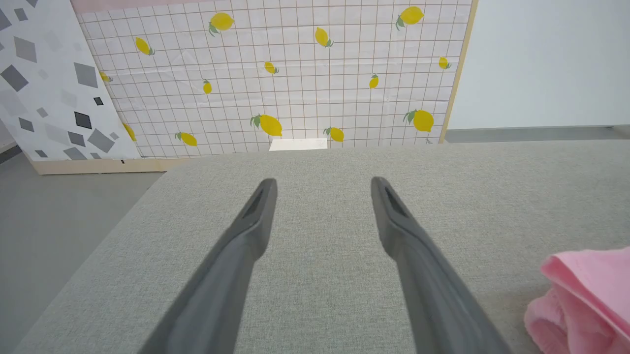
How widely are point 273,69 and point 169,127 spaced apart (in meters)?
0.453

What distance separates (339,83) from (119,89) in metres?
0.749

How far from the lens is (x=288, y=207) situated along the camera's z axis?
0.988 ft

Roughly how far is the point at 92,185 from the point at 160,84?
53.5cm

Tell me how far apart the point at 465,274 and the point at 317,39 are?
2.378 feet

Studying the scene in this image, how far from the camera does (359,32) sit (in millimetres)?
723

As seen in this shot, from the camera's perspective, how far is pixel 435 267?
6.5cm

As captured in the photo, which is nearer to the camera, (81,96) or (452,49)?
(452,49)

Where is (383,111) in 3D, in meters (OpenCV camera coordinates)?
(0.249, -0.199, 0.855)

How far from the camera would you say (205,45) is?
745 millimetres

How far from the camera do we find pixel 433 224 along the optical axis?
0.852 ft

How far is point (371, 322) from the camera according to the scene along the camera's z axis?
0.187m

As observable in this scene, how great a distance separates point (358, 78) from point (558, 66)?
2.749 ft

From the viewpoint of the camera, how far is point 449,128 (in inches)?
41.58

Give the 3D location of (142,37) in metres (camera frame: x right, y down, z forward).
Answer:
(-0.520, -0.403, 0.729)

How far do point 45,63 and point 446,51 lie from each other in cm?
130.5

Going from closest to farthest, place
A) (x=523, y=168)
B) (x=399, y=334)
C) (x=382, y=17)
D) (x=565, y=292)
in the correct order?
(x=565, y=292)
(x=399, y=334)
(x=523, y=168)
(x=382, y=17)

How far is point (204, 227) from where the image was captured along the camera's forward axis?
0.287 meters

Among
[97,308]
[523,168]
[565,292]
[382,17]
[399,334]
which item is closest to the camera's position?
[565,292]

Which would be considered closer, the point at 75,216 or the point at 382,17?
the point at 382,17

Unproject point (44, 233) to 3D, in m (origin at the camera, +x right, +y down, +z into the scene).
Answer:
(-0.880, 0.217, 0.754)

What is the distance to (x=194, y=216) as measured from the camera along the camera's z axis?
1.001 ft

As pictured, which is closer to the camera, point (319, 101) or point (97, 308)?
point (97, 308)
